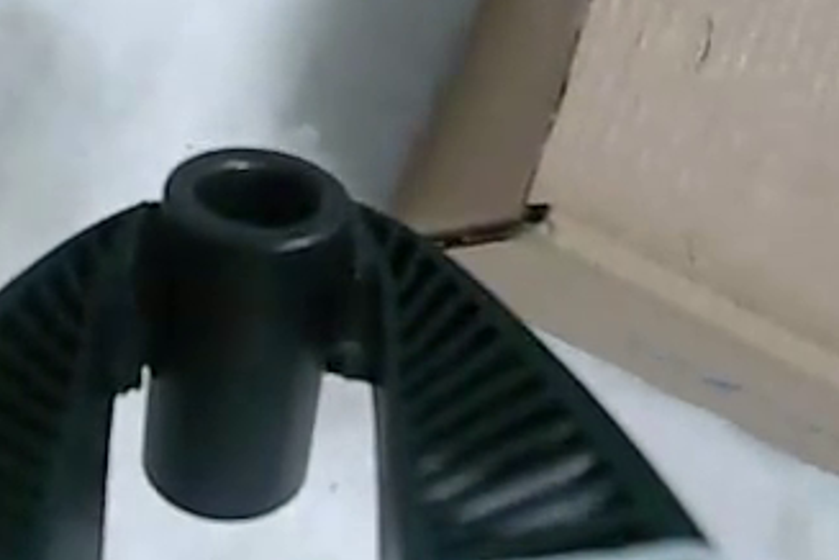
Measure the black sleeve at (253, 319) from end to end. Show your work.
True size ≈ 4.1 cm
Endpoints: (242, 518), (263, 152)
Apparent size = √((263 - 242)² + (518 - 152)²) = 367 px
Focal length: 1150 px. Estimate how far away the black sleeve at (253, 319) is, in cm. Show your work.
Distance from the camera = focal length × true size / apparent size = 1150 × 4.1 / 367 = 12.8 cm
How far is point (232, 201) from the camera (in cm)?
13.0
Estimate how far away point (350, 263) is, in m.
0.121
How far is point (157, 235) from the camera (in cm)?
12.0
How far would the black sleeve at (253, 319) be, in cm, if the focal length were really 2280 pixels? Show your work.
Distance from the camera = focal length × true size / apparent size = 2280 × 4.1 / 367 = 25.5 cm
